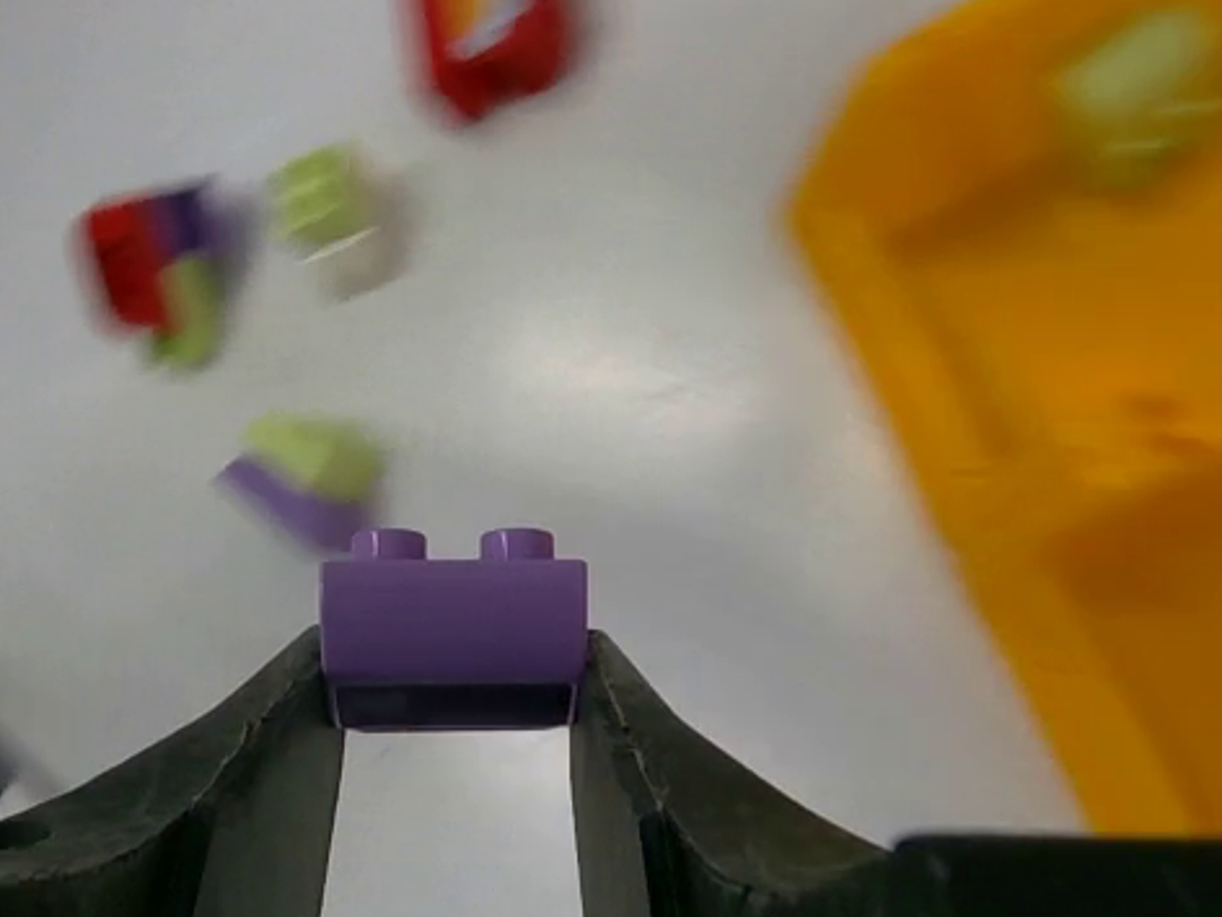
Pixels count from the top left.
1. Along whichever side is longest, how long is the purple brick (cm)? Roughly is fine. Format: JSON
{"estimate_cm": 3}
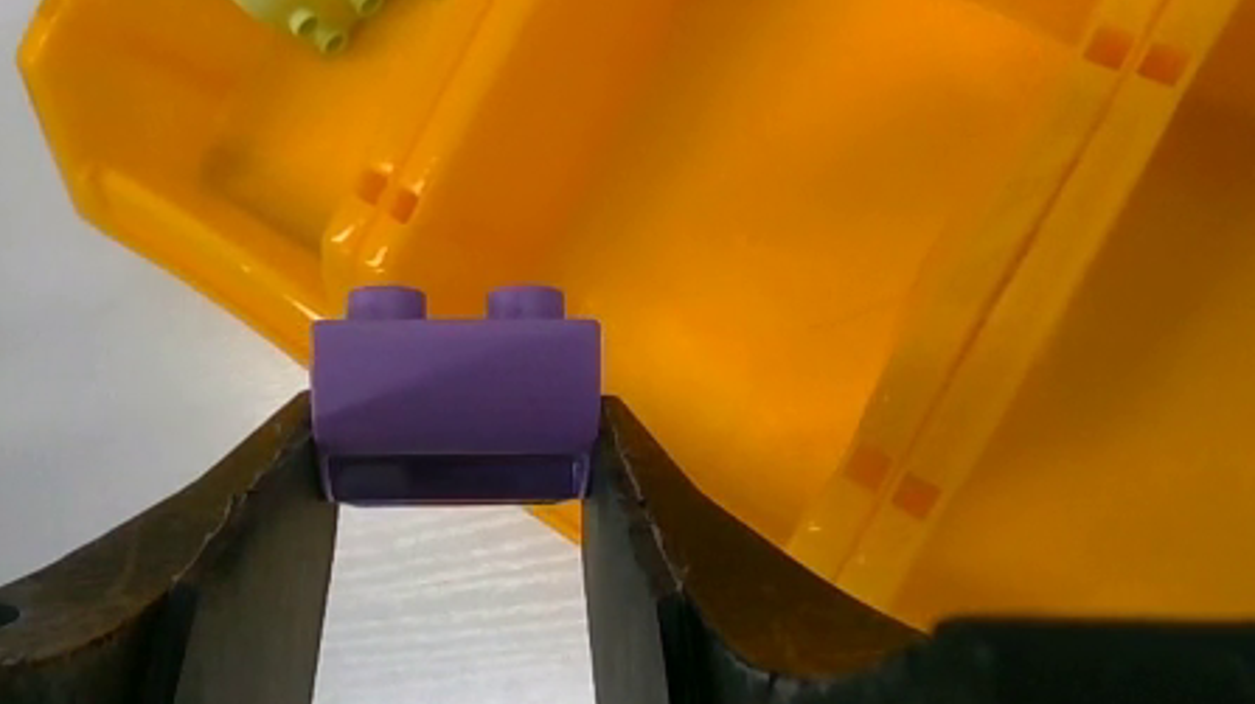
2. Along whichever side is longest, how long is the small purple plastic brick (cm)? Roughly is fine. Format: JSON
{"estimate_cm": 3}
